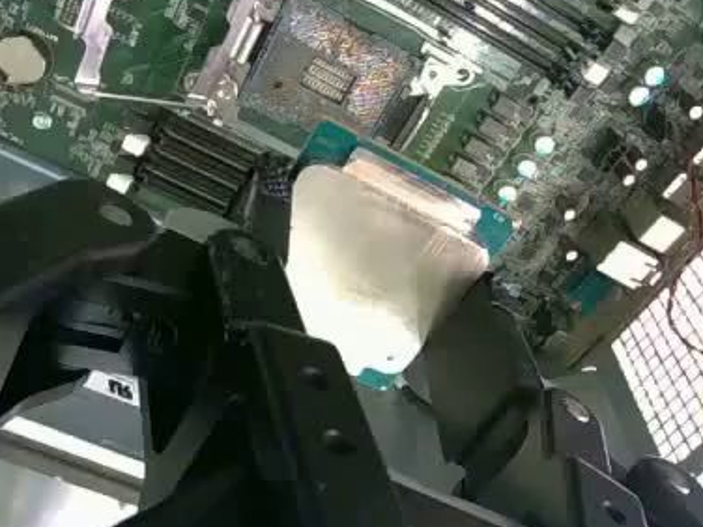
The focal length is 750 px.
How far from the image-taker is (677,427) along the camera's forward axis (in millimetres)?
281

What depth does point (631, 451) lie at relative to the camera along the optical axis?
11.56 inches

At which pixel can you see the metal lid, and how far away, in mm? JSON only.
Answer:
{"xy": [374, 273], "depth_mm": 147}

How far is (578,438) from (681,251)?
237 millimetres

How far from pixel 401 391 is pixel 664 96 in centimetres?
16.7

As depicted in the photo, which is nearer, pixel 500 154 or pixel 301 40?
pixel 301 40

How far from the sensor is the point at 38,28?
0.294 metres

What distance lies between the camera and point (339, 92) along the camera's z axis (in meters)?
0.306

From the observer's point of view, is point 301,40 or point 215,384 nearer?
point 215,384

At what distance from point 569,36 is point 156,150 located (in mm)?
174

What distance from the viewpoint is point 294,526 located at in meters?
0.068

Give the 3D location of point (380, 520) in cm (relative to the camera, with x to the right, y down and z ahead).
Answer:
(0.3, 2.4, 7.0)

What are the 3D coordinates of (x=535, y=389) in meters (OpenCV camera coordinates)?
(0.030, 0.021, 0.121)

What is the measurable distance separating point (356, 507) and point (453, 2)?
0.255 metres

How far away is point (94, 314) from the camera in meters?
0.099

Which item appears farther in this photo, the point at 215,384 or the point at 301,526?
the point at 215,384

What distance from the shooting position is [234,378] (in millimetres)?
89

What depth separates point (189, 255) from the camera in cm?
11.2
